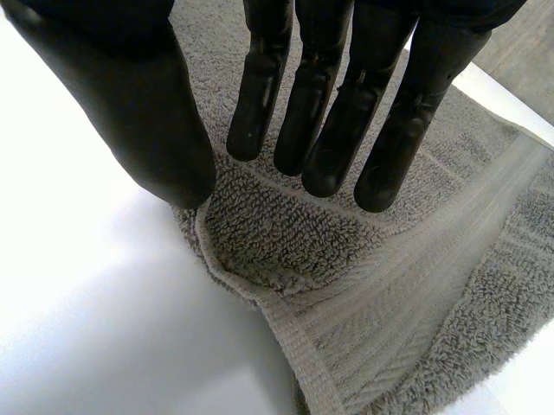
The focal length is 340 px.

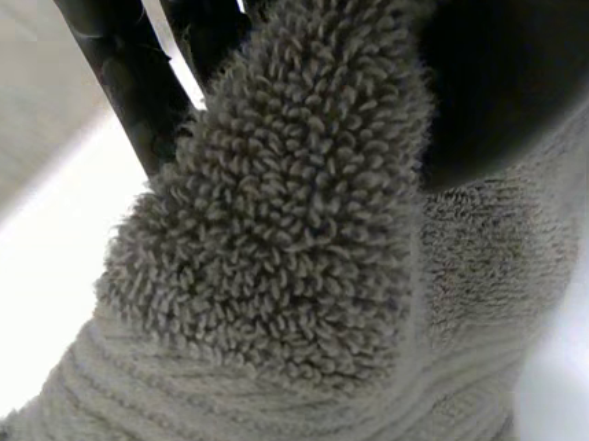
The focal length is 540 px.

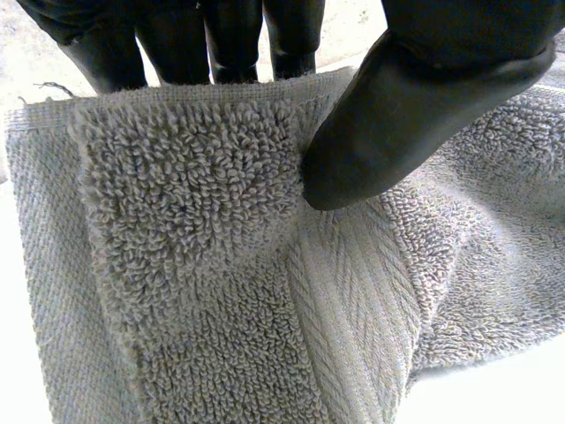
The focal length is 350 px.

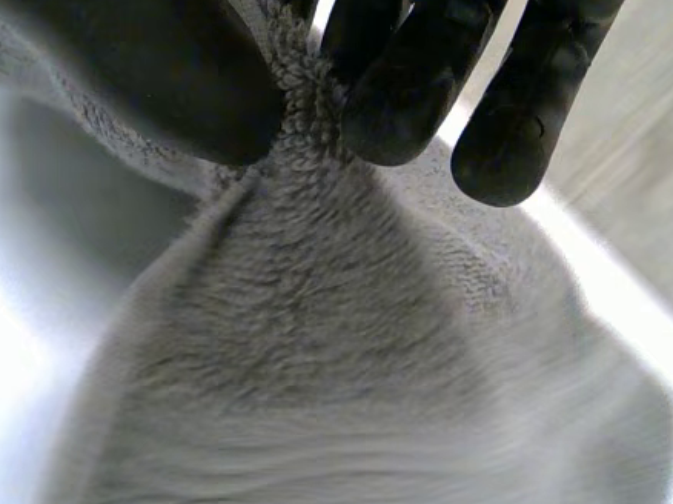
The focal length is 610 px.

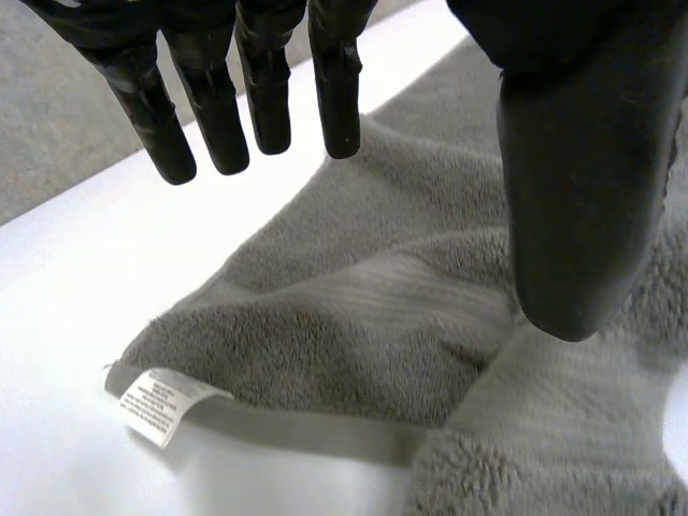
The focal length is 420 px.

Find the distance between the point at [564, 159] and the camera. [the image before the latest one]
Depth: 0.640 meters.

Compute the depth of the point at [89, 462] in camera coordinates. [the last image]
0.246 meters, roughly.

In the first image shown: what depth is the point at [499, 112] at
0.493 meters or so.

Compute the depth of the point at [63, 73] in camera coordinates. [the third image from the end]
The point at [63, 73] sits about 0.567 meters away.

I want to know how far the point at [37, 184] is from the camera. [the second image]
It's roughly 0.674 meters from the lens.

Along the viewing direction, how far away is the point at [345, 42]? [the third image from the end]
Maybe 0.735 meters.

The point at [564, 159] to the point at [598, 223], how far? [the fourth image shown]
My estimate is 0.076 meters.

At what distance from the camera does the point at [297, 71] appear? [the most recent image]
Roughly 0.630 meters.

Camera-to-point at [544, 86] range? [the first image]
0.535 meters or so.

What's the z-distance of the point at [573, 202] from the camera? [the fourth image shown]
Roughly 0.635 meters from the viewpoint.

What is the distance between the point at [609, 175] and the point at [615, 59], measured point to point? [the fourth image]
Somewhere around 0.117 meters.

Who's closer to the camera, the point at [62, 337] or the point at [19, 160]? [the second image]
That would be the point at [62, 337].

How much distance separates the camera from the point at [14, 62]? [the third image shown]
Close to 0.538 meters.

